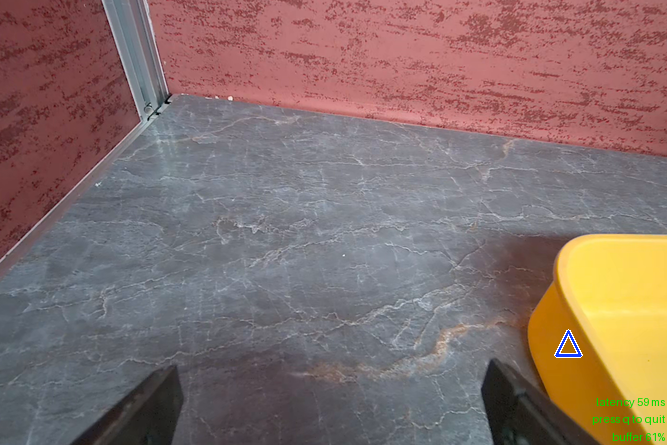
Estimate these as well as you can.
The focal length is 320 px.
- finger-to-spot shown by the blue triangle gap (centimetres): 14.5
